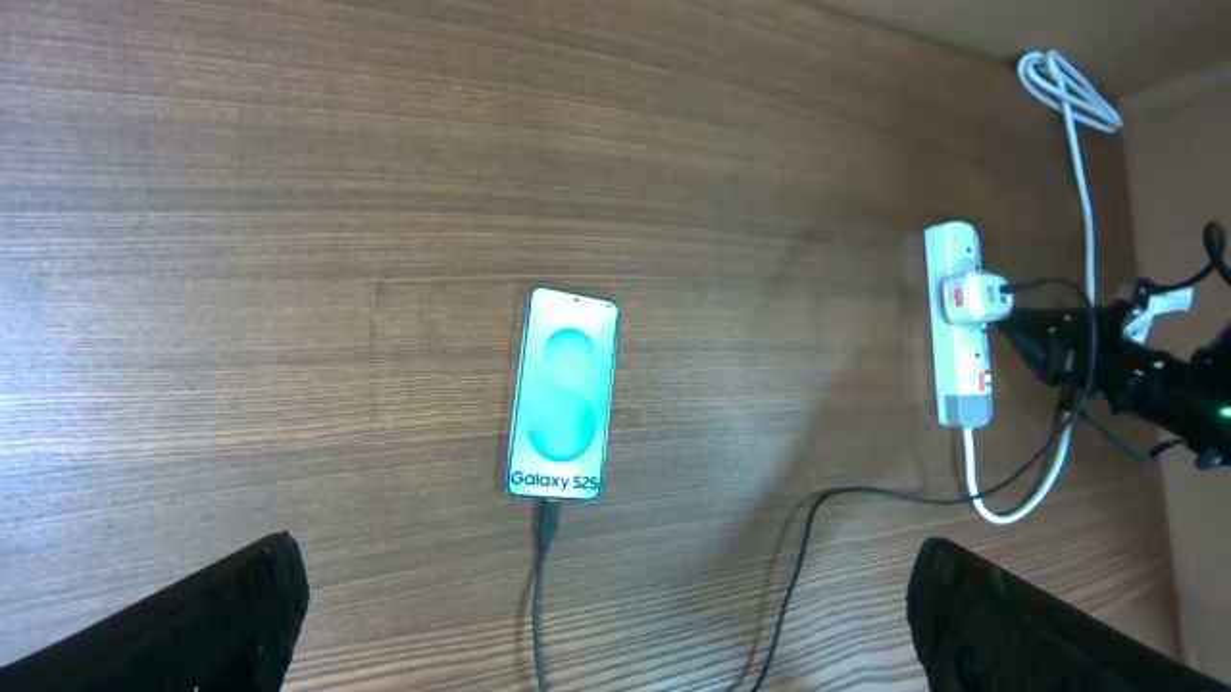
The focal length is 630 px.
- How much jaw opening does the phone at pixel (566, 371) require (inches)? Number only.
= 2.7
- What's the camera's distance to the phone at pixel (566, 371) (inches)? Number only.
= 17.4
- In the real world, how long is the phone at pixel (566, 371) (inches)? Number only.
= 5.7
